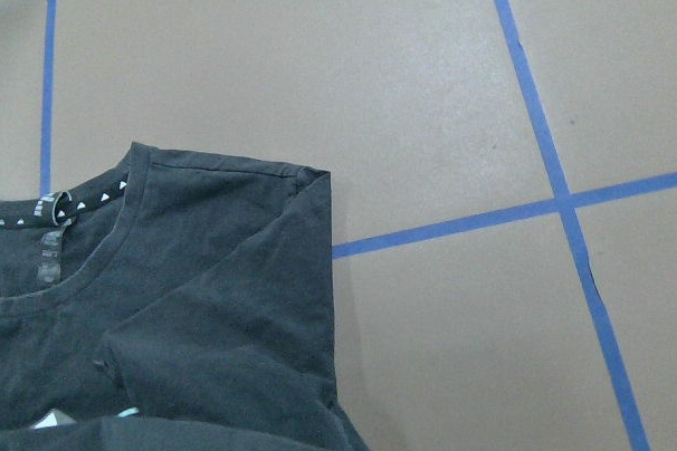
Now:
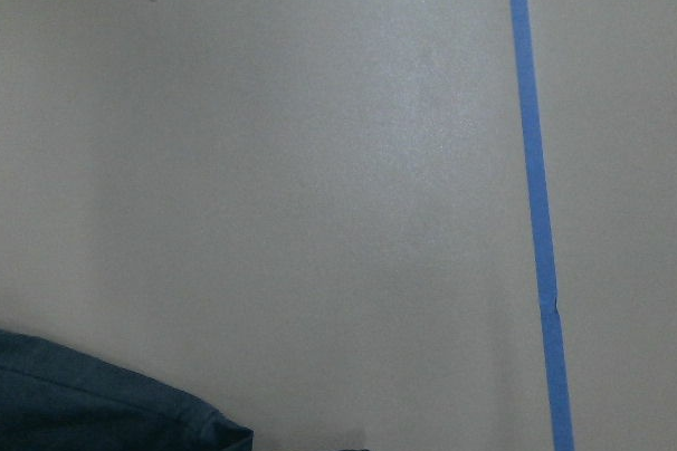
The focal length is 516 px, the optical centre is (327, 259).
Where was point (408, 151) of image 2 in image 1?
out of view
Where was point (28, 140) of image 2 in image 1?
[167, 30]
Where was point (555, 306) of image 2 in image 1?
[518, 40]
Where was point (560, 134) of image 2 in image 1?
out of view
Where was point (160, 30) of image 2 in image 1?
out of view
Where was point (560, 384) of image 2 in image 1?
[529, 83]
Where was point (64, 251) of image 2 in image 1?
[197, 82]
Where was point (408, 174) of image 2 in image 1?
out of view
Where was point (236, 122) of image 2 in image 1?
out of view
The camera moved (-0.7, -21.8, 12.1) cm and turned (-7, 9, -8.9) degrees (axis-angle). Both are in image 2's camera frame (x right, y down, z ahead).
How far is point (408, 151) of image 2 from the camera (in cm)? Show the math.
Same point in image 1: out of view, so can't triangulate
Estimated depth ≈ 28.4 cm
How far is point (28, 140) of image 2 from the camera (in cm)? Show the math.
Same point in image 1: (167, 30)
Lens distortion: small
Corrected for the turn = (167, 30) rotated by (7, -9, 8.9) degrees = (107, -100)
Parallax in y = -100 − 140 = -240 px
Pixels from centre = -100 − 259 = -359 px
Depth = (focal length × move down − pixels from centre × move ahead) / parallax = (516 × (-21.8) − (-359) × 12.1) / (-240) = (-11248.8 − (-4343.9)) / (-240) = -6904.9 / (-240) = 28.8 cm
